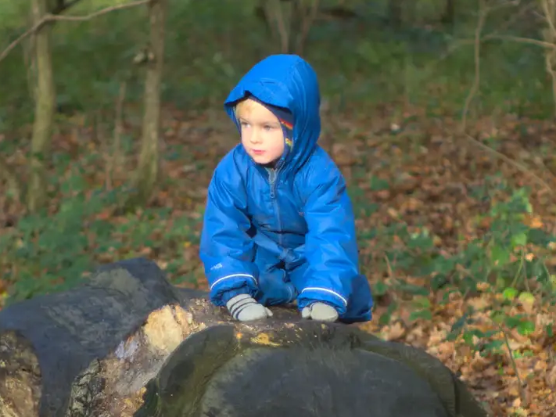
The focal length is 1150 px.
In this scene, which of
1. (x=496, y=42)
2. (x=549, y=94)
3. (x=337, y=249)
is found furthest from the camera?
(x=496, y=42)

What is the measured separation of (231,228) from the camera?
13.4 ft

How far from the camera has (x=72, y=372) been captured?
5249 mm

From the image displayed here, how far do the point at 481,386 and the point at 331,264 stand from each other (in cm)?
468

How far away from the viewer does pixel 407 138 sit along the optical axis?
16.5 meters

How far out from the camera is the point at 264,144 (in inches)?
155

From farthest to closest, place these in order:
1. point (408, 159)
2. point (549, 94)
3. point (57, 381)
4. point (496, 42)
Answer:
point (496, 42), point (549, 94), point (408, 159), point (57, 381)

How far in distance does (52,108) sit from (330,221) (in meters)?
11.6

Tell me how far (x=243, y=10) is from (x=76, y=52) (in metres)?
4.27

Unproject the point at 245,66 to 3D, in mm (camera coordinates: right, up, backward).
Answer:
(-607, 2649, -21780)

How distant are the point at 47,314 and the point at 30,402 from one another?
446 mm

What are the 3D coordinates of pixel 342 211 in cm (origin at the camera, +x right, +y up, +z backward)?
(22, -1, -399)

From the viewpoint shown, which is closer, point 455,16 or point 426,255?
point 426,255

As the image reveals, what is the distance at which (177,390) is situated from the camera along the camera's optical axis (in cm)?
333

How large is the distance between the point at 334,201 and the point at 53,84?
12.1 m

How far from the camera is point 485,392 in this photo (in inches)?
320

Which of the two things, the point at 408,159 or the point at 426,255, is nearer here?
the point at 426,255

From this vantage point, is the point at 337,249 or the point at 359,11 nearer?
the point at 337,249

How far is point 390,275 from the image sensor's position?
10.5 m

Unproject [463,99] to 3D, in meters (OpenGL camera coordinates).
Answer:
(2.96, 1.74, -18.78)

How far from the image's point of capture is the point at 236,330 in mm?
3308

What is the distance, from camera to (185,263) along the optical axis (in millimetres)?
11394

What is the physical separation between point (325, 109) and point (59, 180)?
17.5 feet
